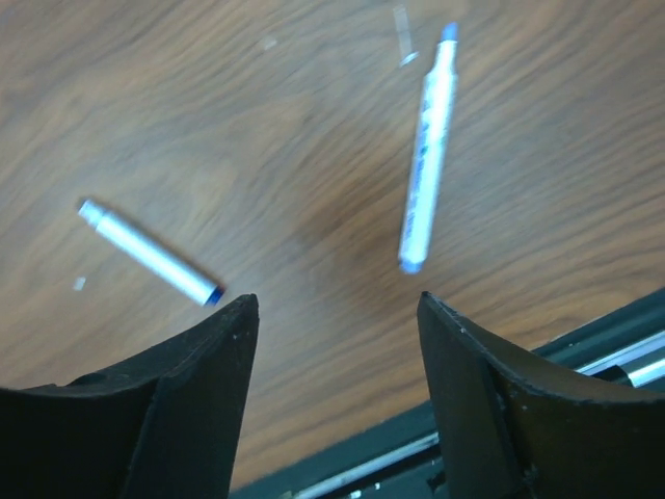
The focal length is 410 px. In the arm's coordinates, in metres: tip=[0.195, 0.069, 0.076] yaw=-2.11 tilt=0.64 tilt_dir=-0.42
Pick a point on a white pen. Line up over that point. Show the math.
White pen: pixel (442, 78)
Going straight down, the gripper lands at: (349, 259)
Gap right in the image ≈ 0.042 m
Gap up in the image ≈ 0.087 m
Image right, in the arm's axes = (cos(yaw), sin(yaw)) = (cos(-2.11), sin(-2.11)) = (-0.513, -0.858)
Image up, in the arm's axes = (-sin(yaw), cos(yaw)) = (0.858, -0.513)
Move = gap right × image right + gap up × image up = 0.042 × (-0.513, -0.858) + 0.087 × (0.858, -0.513) = (0.053, -0.081) m
Target = tip + move = (0.195, 0.069) + (0.053, -0.081) = (0.248, -0.012) m
Length of the move = √(0.053² + (-0.081)²) = 0.097 m
Lined up already (within 0.02 m)? 0.097 ≥ 0.02, so no
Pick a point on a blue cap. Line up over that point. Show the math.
Blue cap: pixel (449, 35)
Going straight down, the gripper lands at: (349, 259)
Gap right in the image ≈ 0.045 m
Gap up in the image ≈ 0.105 m
Image right, in the arm's axes = (cos(yaw), sin(yaw)) = (cos(-2.11), sin(-2.11)) = (-0.513, -0.858)
Image up, in the arm's axes = (-sin(yaw), cos(yaw)) = (0.858, -0.513)
Move = gap right × image right + gap up × image up = 0.045 × (-0.513, -0.858) + 0.105 × (0.858, -0.513) = (0.067, -0.092) m
Target = tip + move = (0.195, 0.069) + (0.067, -0.092) = (0.262, -0.023) m
Length of the move = √(0.067² + (-0.092)²) = 0.114 m
Lined up already (within 0.02 m)? 0.114 ≥ 0.02, so no
